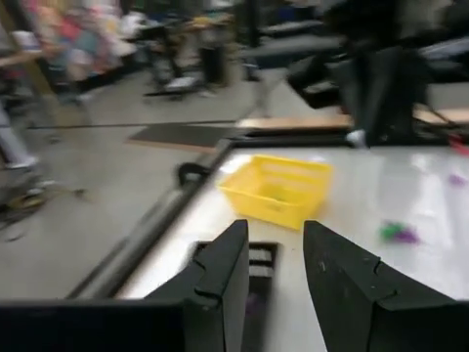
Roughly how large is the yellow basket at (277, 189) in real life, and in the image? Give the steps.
Real span: about 15.7 cm
Opposite edges: (229, 176), (324, 200)
Span in the image = sqrt((324 - 229)^2 + (200 - 176)^2) = 98 px
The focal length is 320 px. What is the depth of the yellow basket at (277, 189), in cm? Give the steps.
Depth = focal length * real span / span in the image = 320 * 15.7 / 98 = 51.3 cm
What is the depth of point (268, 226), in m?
0.48
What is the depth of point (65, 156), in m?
3.37
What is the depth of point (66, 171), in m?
3.04
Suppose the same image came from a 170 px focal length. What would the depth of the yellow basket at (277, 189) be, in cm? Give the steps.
Depth = focal length * real span / span in the image = 170 * 15.7 / 98 = 27.2 cm
